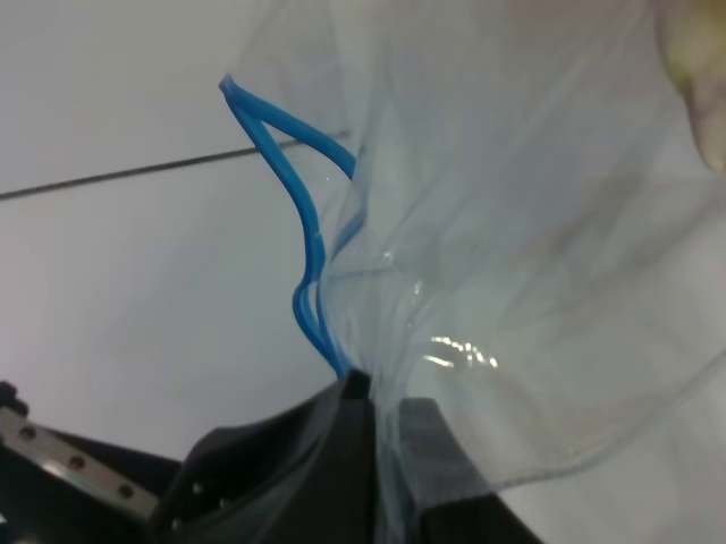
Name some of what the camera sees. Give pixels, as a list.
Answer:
- strip [307, 218]

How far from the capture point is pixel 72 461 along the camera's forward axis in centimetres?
9.6

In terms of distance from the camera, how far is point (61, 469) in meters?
0.094

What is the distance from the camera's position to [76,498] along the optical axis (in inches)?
3.63

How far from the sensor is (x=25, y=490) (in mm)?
89

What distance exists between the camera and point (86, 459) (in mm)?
98
